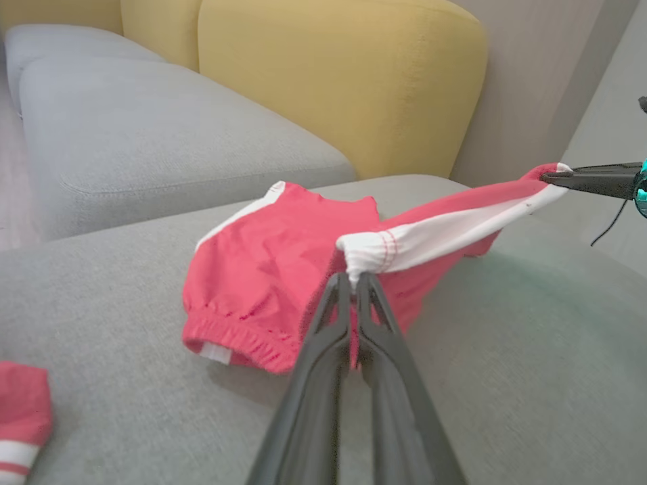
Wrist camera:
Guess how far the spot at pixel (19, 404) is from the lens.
15.7 cm

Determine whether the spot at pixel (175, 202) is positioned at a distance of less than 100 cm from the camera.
yes

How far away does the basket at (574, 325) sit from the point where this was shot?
not in view

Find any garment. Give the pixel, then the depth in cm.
(257, 269), 25.3 cm

